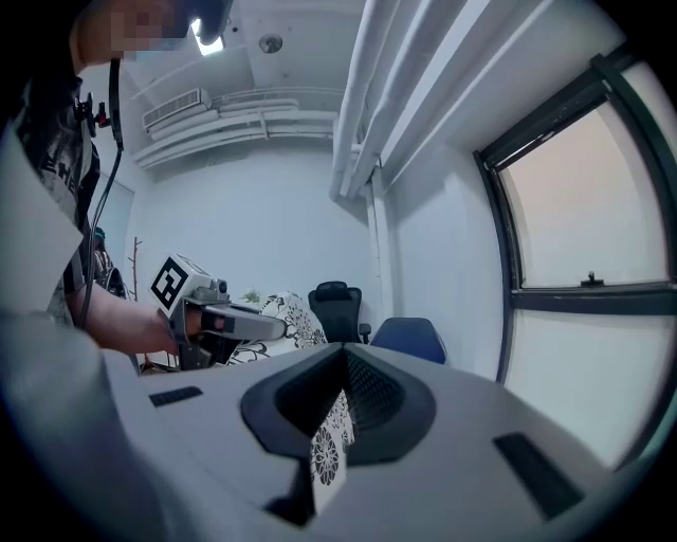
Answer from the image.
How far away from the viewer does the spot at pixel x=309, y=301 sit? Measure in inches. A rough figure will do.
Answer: approximately 61in
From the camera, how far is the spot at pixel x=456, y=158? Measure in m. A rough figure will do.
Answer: approximately 0.69m
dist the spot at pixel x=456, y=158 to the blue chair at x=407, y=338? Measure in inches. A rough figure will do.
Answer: approximately 43in
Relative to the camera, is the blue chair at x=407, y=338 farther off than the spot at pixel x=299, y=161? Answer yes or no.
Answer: no
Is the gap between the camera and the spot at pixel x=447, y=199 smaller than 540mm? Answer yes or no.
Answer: no
